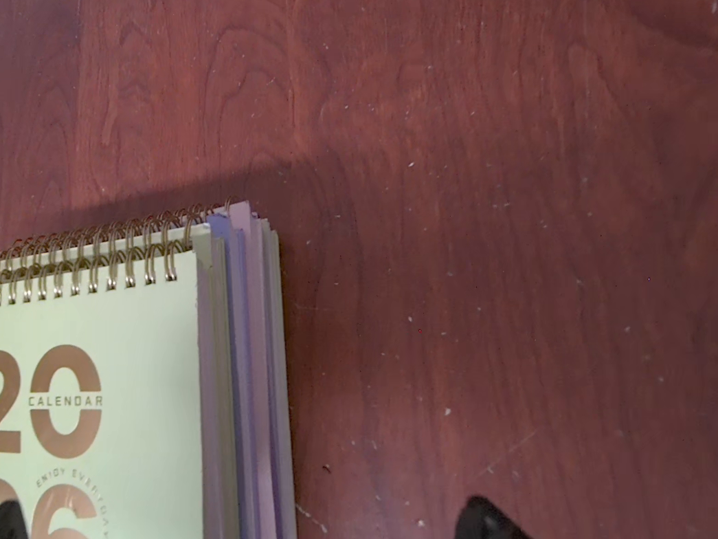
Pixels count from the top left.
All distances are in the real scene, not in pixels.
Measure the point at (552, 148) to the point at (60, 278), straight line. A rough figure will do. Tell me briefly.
Approximately 8 inches.
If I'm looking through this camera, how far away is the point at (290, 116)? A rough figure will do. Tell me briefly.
9 inches or so.
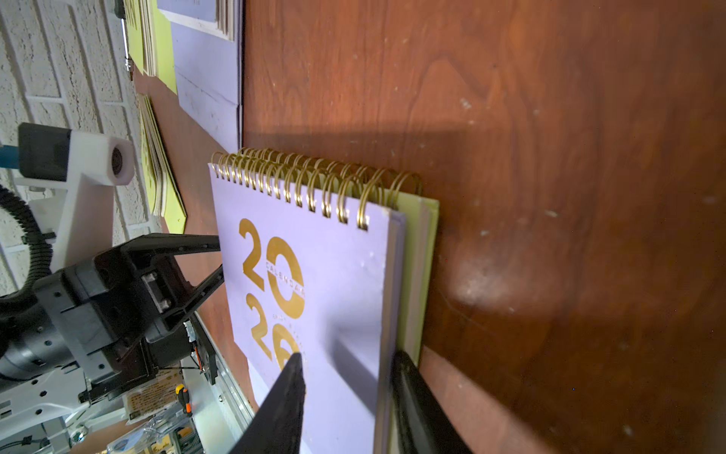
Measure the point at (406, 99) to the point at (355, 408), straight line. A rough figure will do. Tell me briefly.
Approximately 4 inches.
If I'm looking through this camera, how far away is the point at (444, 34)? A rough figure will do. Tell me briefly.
3 inches or so.
